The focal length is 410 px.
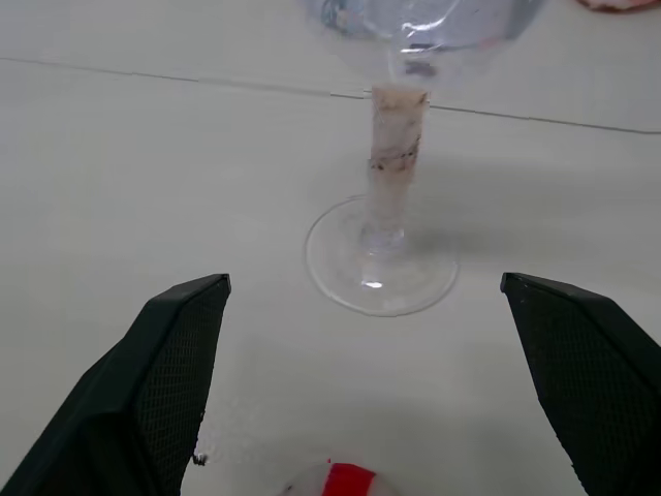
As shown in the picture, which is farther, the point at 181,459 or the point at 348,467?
the point at 348,467

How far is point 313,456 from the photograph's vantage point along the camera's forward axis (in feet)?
0.39

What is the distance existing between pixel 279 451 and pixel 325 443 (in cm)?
1.4

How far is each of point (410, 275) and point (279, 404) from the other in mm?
81

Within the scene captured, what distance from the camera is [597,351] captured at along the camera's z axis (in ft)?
0.22

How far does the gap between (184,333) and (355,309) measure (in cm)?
9.9

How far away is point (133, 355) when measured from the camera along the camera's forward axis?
6.3 cm

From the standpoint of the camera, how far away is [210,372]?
0.09 m

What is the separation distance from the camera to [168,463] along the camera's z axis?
0.217ft

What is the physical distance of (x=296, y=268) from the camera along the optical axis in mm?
178

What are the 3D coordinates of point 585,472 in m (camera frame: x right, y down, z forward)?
(0.047, 0.040, 0.072)

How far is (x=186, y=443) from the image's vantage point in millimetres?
73

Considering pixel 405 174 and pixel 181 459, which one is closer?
pixel 181 459

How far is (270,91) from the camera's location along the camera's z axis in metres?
0.27

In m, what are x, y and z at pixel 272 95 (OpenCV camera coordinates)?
(-0.032, -0.103, 0.270)

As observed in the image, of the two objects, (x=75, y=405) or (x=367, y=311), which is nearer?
(x=75, y=405)

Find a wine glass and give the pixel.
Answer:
[386, 228]

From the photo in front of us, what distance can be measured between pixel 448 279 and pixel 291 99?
16.2cm
